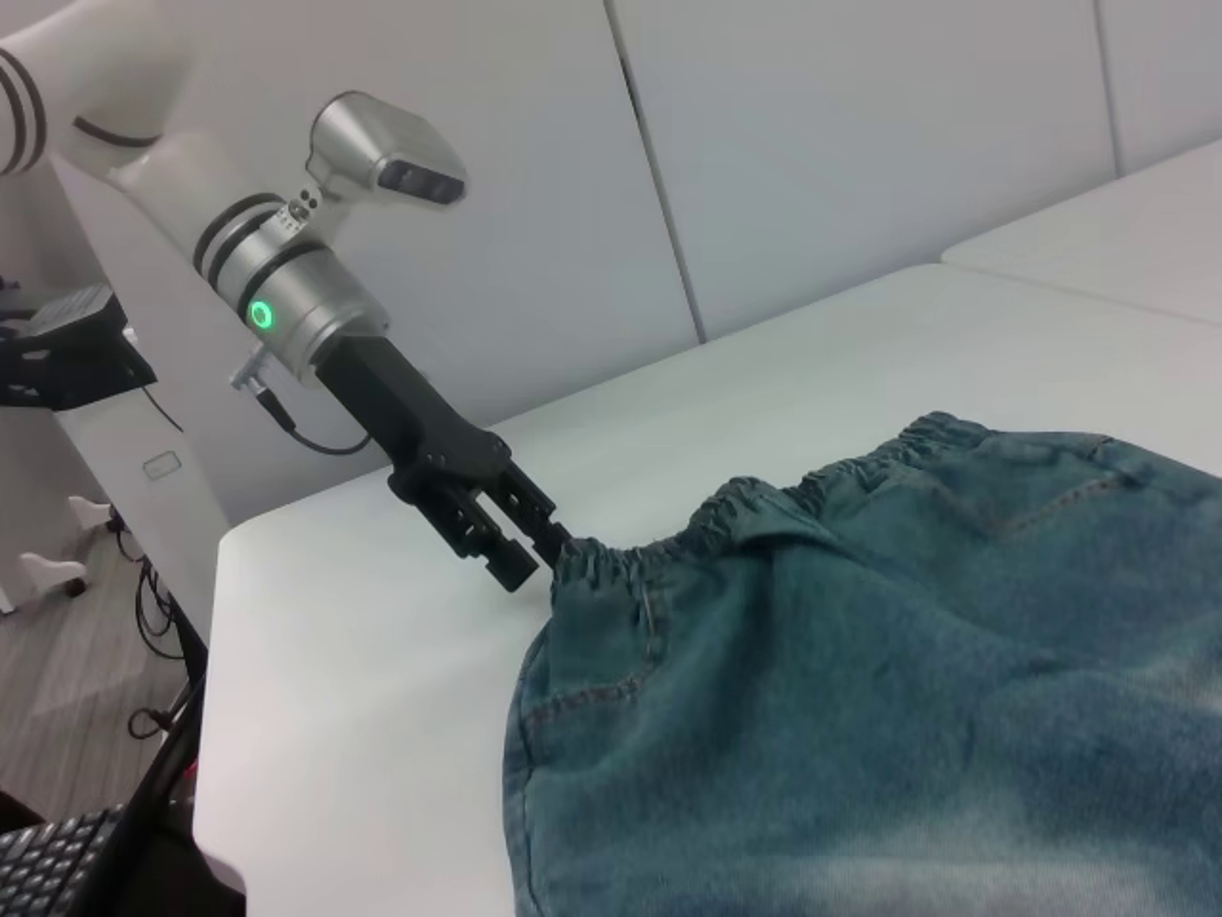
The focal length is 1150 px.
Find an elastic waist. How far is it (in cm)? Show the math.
Pixel: (722, 524)
Opposite edges: (555, 579), (978, 425)
Apparent span = √((978 − 555)² + (579 − 425)²) = 450 px
True span ≈ 23.9 cm
Distance from the camera = focal length × true span / apparent span = 1150 × 23.9 / 450 = 61.1 cm
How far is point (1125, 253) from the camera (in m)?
0.809
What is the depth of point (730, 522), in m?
0.576
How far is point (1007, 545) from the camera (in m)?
0.519
